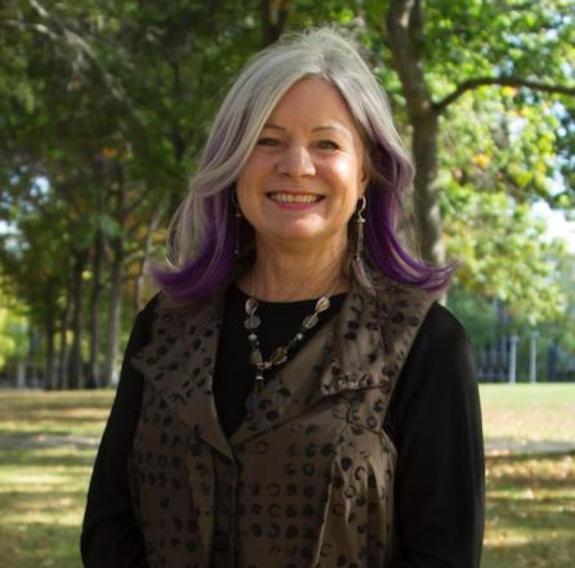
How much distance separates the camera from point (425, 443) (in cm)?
238

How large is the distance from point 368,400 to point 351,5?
12.0 metres

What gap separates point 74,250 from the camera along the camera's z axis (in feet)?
120

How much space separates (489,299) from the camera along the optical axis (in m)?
49.4

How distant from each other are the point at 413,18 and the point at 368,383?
12.4 meters

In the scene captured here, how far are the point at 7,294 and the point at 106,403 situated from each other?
21634mm

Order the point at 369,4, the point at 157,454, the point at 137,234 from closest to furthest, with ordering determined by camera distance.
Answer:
the point at 157,454
the point at 369,4
the point at 137,234

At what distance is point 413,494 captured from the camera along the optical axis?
7.81 ft

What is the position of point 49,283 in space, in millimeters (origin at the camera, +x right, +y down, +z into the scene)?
(-9018, -14, 43406)

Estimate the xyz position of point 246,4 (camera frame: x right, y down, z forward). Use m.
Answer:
(-0.64, -4.37, 17.86)

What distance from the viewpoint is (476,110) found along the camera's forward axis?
18.7 m

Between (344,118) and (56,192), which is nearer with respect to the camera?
(344,118)

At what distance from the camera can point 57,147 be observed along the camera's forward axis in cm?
2483

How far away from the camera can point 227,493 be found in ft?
7.88

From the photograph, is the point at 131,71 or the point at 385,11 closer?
the point at 385,11

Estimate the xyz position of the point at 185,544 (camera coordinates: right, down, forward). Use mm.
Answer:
(-217, 554, 2432)

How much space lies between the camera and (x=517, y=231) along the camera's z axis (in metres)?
26.4

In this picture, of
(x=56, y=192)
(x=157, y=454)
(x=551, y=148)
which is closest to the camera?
(x=157, y=454)

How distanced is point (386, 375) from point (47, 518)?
719cm

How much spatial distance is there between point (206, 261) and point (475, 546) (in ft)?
3.13

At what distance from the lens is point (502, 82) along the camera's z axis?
43.9 feet

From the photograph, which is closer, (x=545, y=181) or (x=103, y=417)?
(x=545, y=181)

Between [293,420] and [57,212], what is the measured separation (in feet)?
103
